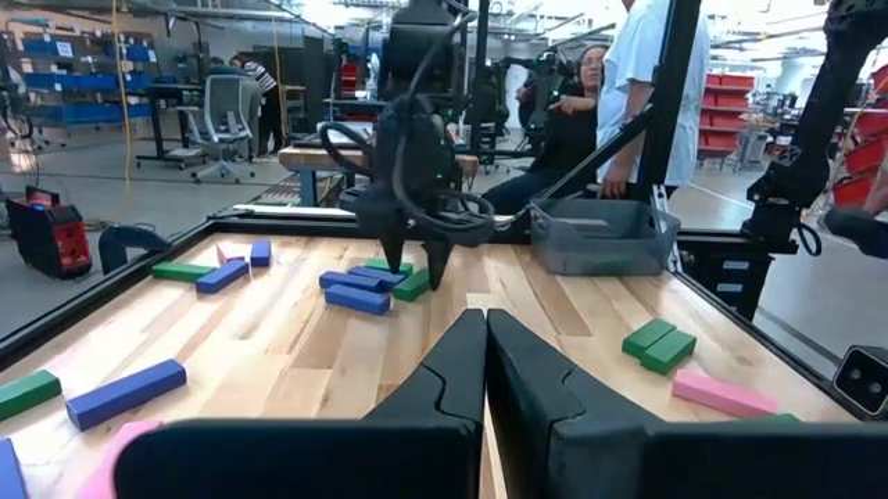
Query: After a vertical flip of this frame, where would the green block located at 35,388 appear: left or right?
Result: Left
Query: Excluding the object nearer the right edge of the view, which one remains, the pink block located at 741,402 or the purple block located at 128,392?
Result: The purple block
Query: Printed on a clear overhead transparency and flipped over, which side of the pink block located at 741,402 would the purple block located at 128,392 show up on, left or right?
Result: Right
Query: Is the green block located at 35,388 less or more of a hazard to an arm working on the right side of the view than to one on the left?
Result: Less
